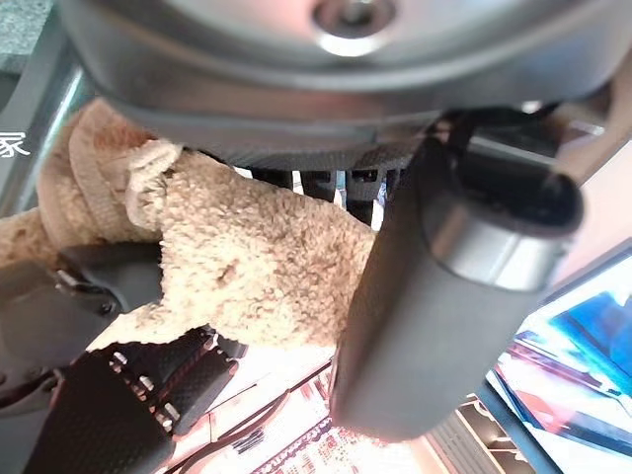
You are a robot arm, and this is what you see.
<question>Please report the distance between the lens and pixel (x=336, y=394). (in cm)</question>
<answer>I'd estimate 9.9 cm.</answer>
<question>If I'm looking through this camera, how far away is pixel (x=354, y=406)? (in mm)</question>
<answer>Close to 93 mm.</answer>
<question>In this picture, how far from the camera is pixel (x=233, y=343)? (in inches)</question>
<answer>I'd say 7.2 in.</answer>
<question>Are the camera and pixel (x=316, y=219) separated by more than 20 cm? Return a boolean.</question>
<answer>false</answer>
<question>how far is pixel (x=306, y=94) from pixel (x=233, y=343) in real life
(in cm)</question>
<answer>Just about 16.5 cm.</answer>
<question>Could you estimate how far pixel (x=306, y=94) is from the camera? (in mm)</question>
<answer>About 51 mm.</answer>
